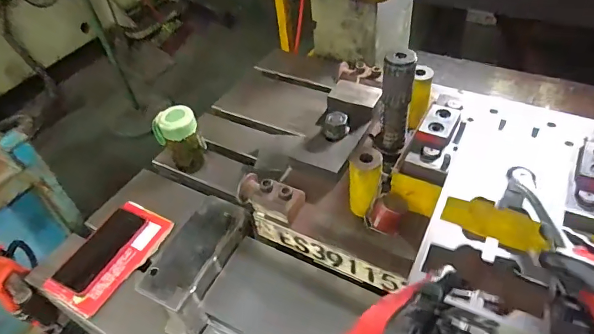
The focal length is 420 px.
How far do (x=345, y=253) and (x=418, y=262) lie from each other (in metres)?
0.142

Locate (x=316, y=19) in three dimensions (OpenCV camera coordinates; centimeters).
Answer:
(4.9, -37.0, 104.6)

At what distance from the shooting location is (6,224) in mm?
949

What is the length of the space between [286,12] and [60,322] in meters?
0.985

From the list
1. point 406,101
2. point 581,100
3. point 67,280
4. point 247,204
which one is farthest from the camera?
point 581,100

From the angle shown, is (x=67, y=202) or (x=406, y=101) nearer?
(x=406, y=101)

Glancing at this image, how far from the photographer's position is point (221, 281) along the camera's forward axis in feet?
1.934

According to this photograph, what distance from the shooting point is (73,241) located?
2.453ft

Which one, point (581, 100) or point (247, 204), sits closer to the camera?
point (247, 204)

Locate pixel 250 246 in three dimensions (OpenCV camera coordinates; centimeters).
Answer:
(-6.7, 11.4, 60.3)

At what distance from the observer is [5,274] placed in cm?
69.7

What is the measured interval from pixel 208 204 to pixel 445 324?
0.363 meters

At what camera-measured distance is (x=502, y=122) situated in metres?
0.550

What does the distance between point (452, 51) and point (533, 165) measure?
213.3 cm

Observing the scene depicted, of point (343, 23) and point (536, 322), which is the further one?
point (343, 23)

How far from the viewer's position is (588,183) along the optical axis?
0.467 meters

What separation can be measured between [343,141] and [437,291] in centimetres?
32.1

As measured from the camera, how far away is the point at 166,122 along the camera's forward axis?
771mm

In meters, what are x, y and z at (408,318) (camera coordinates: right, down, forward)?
(0.091, 0.125, 0.345)

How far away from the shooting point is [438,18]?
2.045m

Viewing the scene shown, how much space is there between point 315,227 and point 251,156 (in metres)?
0.334

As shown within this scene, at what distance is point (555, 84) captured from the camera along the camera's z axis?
1287 mm

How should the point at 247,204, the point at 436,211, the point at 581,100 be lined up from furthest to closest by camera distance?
the point at 581,100
the point at 247,204
the point at 436,211
